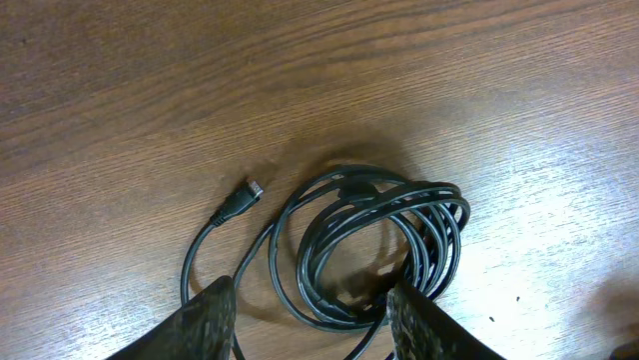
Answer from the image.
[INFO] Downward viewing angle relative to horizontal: 77°
